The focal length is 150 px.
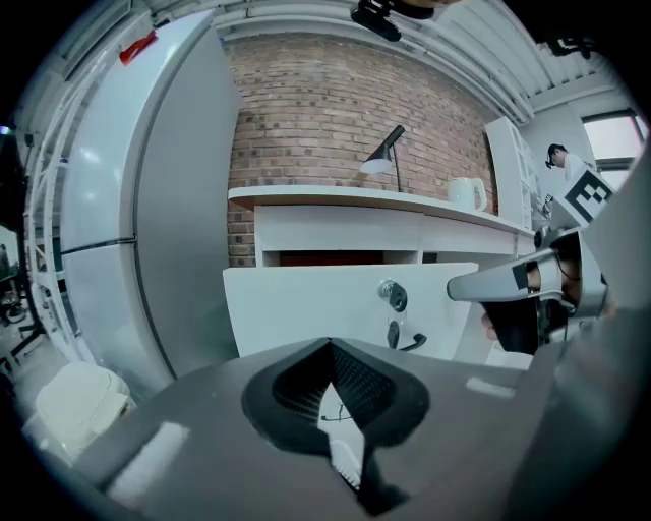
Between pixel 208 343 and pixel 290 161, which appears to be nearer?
pixel 208 343

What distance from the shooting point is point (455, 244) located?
0.999 feet

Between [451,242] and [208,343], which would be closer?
[451,242]

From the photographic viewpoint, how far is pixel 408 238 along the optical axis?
280 mm

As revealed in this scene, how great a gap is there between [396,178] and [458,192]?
1.164 feet

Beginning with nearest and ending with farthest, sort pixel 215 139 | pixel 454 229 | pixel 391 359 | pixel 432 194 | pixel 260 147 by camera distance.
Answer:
pixel 391 359 < pixel 454 229 < pixel 215 139 < pixel 260 147 < pixel 432 194

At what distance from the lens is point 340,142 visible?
719mm

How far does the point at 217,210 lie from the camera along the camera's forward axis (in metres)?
0.546

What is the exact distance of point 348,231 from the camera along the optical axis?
0.262 meters

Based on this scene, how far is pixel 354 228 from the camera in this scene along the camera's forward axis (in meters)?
0.263

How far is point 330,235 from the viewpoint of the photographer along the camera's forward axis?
26.0cm

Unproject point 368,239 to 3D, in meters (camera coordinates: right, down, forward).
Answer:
(0.072, -0.039, 0.269)

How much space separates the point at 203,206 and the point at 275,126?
591mm

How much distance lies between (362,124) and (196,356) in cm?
133.4

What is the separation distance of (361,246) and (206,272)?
1.853 ft

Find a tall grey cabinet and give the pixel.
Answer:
(153,204)

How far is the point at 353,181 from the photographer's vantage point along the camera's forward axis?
76.4 centimetres

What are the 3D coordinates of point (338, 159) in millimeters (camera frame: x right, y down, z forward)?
(52, -546, 733)

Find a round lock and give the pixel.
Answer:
[393,295]
